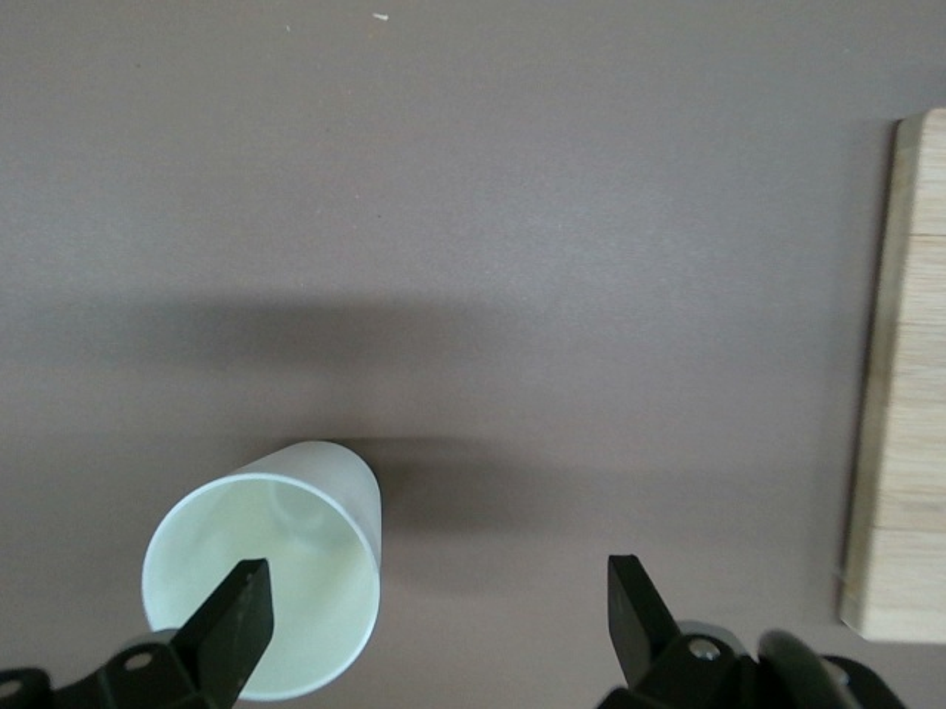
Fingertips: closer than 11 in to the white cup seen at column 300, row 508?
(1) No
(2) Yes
2
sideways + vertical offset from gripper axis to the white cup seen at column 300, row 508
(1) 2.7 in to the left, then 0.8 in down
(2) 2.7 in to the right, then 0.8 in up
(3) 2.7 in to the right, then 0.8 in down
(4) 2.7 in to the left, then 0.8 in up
1
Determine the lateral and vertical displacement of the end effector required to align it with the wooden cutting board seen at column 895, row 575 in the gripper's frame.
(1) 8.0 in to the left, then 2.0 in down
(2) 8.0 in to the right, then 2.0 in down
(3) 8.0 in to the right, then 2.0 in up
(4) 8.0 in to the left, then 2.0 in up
2
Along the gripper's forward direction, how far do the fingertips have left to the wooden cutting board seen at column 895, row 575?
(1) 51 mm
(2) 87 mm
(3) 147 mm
2
